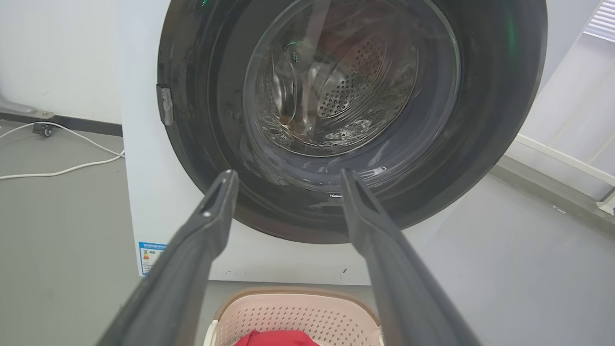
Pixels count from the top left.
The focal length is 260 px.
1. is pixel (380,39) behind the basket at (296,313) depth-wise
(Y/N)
N
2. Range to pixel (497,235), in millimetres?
~1115 mm
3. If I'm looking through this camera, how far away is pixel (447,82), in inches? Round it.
~15 in
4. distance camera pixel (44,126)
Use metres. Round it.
~0.88 m
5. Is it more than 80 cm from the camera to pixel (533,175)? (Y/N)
Y
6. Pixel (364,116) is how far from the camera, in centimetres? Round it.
~47 cm
